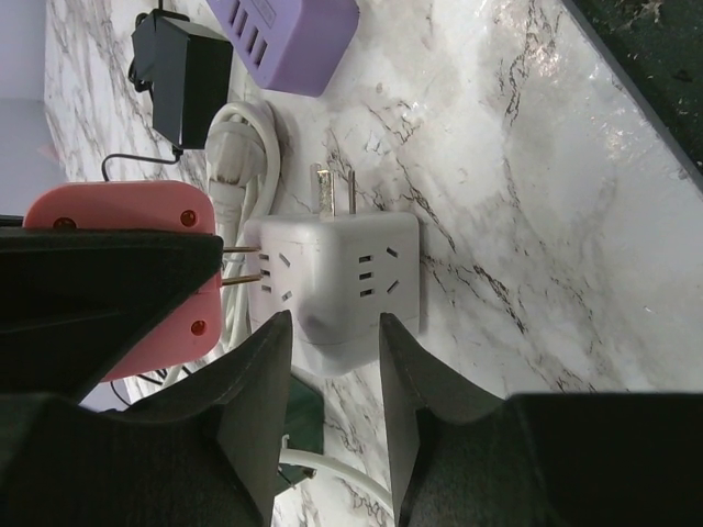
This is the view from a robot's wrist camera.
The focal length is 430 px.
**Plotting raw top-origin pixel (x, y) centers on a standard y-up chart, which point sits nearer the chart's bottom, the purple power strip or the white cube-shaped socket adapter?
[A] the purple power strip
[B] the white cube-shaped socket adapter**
A

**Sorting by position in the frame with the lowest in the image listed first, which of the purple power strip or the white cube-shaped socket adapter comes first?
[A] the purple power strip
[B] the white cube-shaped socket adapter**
B

